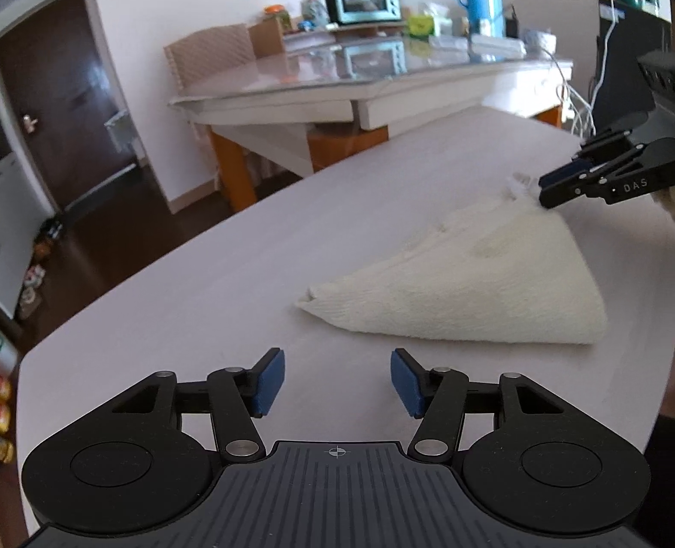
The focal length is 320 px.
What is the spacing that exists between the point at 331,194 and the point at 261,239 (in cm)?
8.8

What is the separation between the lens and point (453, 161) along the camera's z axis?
0.339 meters

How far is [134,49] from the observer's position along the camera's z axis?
104.6 cm

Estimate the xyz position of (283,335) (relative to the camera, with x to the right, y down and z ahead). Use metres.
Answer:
(-0.035, 0.039, 0.202)

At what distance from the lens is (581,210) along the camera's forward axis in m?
0.246

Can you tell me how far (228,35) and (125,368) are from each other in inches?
63.96

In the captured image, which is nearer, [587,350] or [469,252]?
[587,350]

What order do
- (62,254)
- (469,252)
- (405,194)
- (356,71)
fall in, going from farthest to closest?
(62,254), (356,71), (405,194), (469,252)

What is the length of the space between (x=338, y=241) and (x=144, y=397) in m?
0.205

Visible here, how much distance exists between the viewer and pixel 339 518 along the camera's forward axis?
42 millimetres

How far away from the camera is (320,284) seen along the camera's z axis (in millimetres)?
229

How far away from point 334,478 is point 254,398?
5.1cm

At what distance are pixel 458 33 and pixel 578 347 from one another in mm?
1128

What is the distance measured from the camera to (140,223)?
1735 mm

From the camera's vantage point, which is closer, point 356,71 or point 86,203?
point 356,71

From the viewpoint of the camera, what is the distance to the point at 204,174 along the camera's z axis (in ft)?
5.551

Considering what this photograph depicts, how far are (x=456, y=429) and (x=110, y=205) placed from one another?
2.843m

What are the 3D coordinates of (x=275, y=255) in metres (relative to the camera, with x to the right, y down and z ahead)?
(-0.051, -0.015, 0.262)

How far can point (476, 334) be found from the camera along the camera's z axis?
0.577 feet

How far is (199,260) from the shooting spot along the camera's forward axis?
0.275 metres

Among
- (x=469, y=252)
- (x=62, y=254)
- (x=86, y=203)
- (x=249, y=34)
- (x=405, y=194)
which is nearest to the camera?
(x=469, y=252)

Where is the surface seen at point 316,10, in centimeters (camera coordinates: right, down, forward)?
(-11.2, -143.5, 130.6)

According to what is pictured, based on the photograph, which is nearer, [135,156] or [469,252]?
[469,252]
